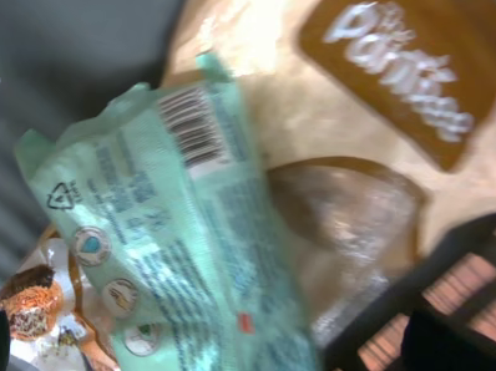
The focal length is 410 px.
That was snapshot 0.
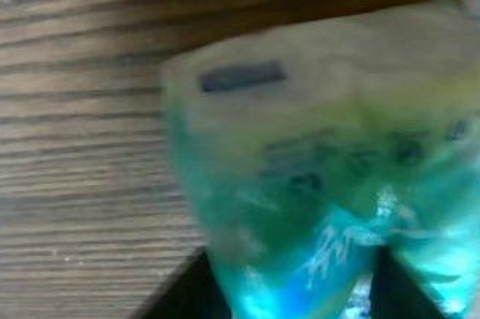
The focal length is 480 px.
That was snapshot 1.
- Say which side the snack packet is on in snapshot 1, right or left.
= right
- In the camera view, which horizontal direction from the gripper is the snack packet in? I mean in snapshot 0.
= left
